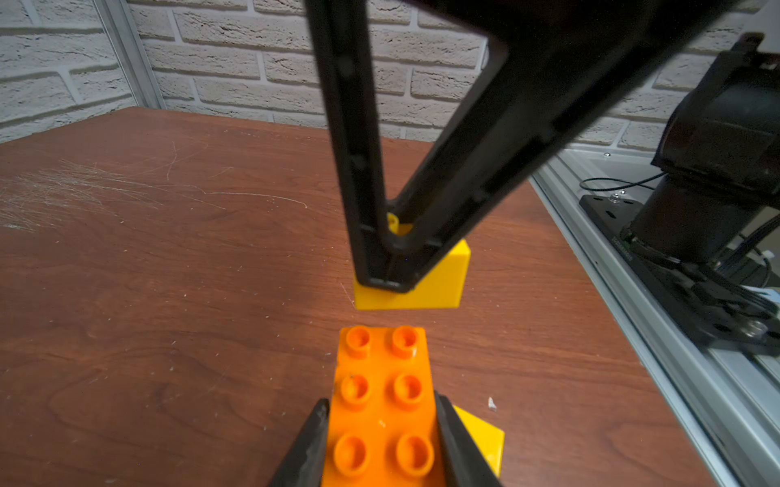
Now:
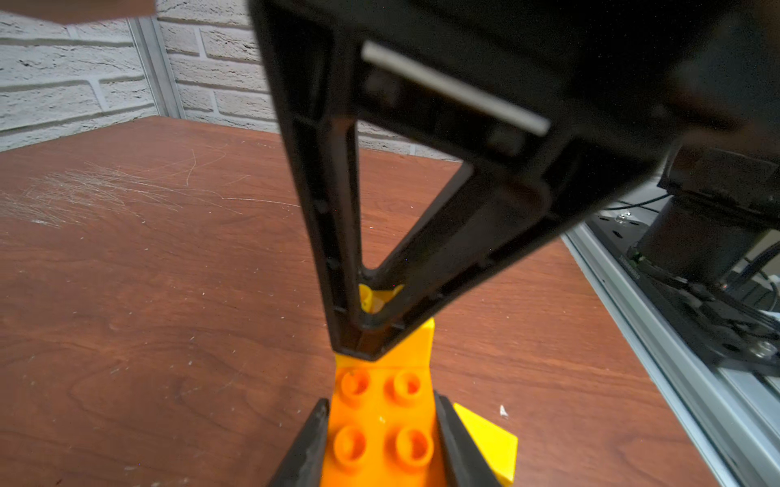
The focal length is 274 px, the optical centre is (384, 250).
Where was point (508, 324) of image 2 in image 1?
[498, 313]
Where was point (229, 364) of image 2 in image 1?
[212, 368]
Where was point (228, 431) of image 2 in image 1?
[211, 437]
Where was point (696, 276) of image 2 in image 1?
[689, 255]
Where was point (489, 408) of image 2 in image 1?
[477, 401]
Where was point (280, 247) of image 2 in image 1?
[265, 243]
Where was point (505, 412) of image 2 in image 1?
[494, 404]
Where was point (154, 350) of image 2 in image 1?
[135, 357]
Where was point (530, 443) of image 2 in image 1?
[518, 435]
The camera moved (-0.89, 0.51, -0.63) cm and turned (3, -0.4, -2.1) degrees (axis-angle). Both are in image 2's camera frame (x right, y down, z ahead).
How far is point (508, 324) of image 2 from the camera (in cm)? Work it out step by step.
Match in image 1: (498, 313)
Lens distortion: small
With the camera's turn undone = (498, 313) rotated by (-3, 0.4, 2.1) degrees = (499, 333)
Disparity in x = 499 - 508 = -9 px, too small to triangulate
Depth: about 19.8 cm
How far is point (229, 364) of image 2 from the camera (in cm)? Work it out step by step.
Match in image 1: (212, 368)
Lens distortion: small
With the camera's turn undone = (212, 368) rotated by (-3, 0.4, 2.1) degrees = (206, 378)
Disparity in x = 206 - 229 = -23 px
Pixels from centre = 206 - 384 = -178 px
Depth = (focal length * move right - pixels from centre * move ahead) / disparity = (274 * (-0.89) - (-178) * (-0.63)) / (-23) = (-243.86 - 112.14) / (-23) = -356 / (-23) = 15.5 cm
